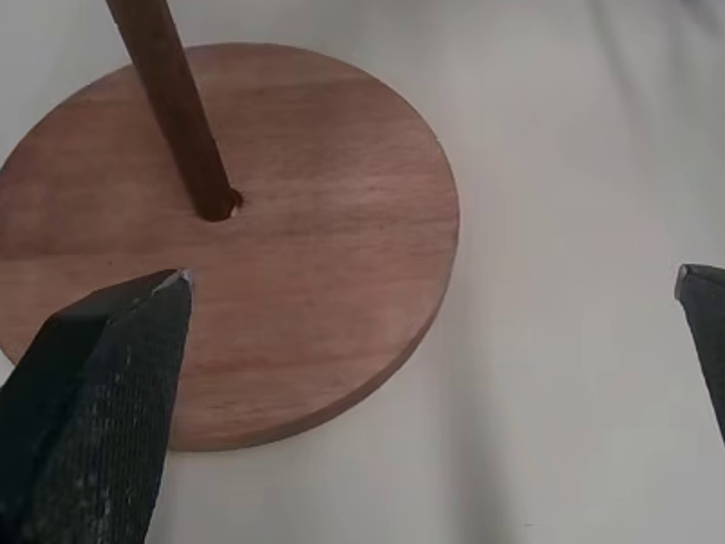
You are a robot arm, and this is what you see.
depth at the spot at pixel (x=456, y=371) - 194mm.
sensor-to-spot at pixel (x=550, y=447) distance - 183mm.
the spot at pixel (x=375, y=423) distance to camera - 187mm.
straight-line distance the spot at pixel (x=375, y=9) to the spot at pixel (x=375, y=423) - 162mm.
